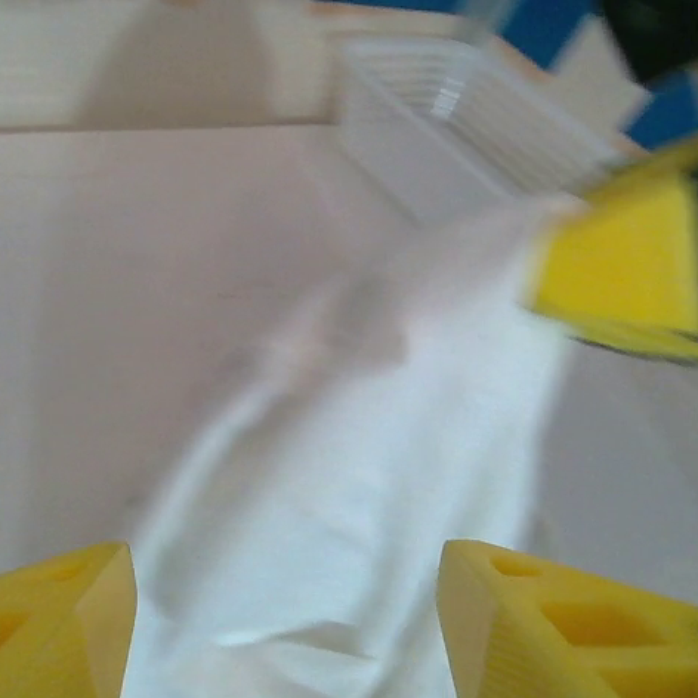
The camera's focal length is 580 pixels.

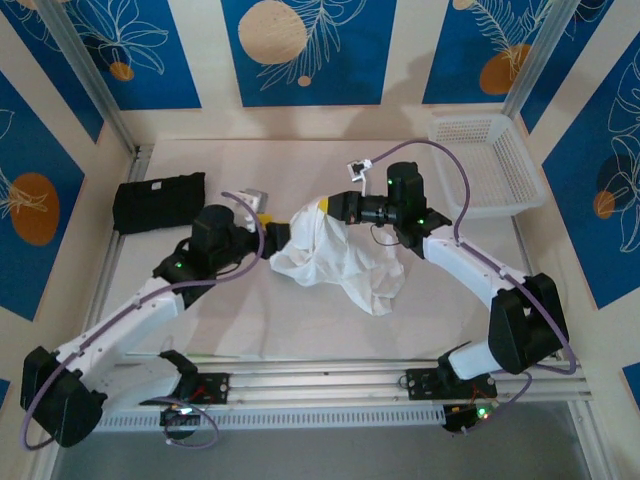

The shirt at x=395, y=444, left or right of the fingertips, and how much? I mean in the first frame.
Estimate: 3.0 centimeters right.

